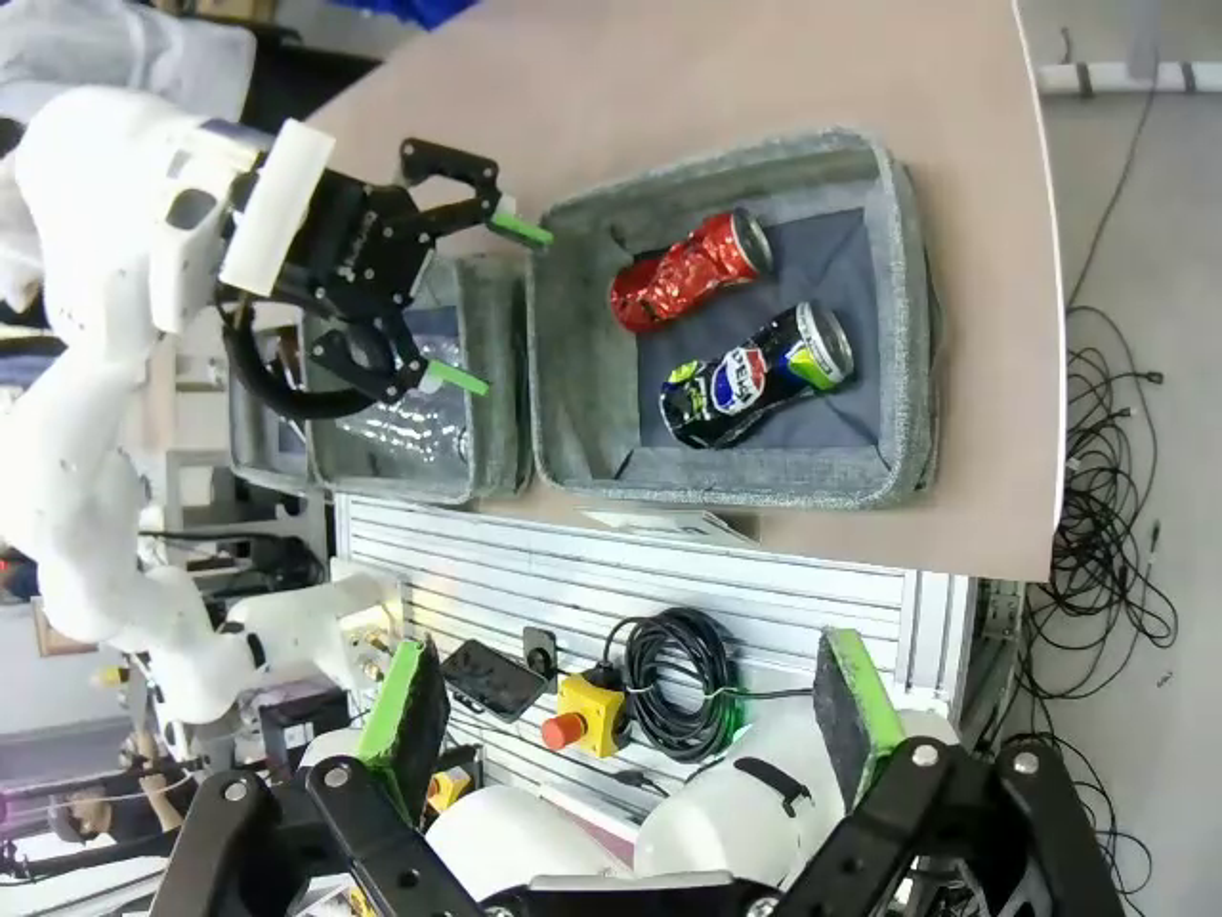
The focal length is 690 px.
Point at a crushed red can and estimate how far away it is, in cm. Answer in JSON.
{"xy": [728, 249], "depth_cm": 44.2}
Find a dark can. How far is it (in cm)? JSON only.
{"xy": [799, 354], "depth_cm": 41.9}
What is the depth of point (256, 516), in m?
2.40
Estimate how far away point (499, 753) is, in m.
0.94
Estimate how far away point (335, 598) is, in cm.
105.0
